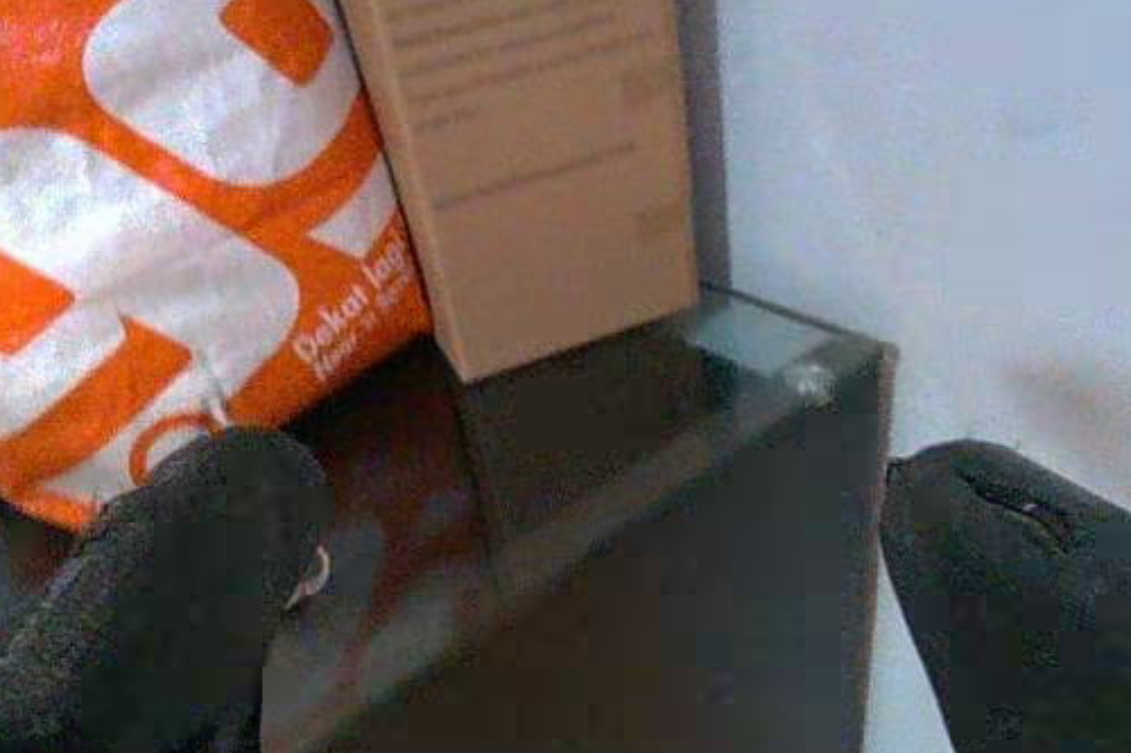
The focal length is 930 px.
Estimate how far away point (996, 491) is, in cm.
8.5
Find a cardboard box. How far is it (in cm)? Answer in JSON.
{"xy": [507, 5], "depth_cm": 45.7}
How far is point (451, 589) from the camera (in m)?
0.43
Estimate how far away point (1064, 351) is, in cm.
46.2
